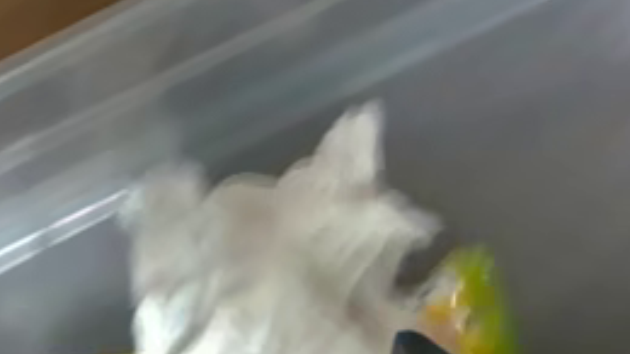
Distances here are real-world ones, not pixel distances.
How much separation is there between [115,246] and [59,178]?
3.0cm

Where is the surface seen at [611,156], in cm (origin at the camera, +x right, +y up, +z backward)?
(8.6, 0.7, -25.8)

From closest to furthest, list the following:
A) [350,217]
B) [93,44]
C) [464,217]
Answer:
[93,44] < [350,217] < [464,217]

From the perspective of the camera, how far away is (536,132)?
26.0 cm

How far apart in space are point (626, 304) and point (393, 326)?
76 millimetres

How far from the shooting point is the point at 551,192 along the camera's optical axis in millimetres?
256

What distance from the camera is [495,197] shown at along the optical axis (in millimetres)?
255

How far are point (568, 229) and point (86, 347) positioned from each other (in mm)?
148

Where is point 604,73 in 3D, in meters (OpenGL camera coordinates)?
(0.086, 0.032, -0.263)

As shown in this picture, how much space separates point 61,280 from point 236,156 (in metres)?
0.068

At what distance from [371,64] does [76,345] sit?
5.00 inches

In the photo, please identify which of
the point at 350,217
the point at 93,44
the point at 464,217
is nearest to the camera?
the point at 93,44

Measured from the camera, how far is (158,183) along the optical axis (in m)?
0.213

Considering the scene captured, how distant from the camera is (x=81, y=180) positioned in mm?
239

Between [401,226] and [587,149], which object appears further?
[587,149]

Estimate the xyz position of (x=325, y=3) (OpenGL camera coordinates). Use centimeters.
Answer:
(0.2, 4.5, -20.7)

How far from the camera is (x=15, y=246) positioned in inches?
9.63

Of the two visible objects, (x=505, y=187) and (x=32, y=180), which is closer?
(x=32, y=180)

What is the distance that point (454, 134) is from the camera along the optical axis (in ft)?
0.851

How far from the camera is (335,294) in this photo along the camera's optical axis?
20.7 centimetres

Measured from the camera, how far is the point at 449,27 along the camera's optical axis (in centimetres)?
26.0

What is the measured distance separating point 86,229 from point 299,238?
7.9 centimetres
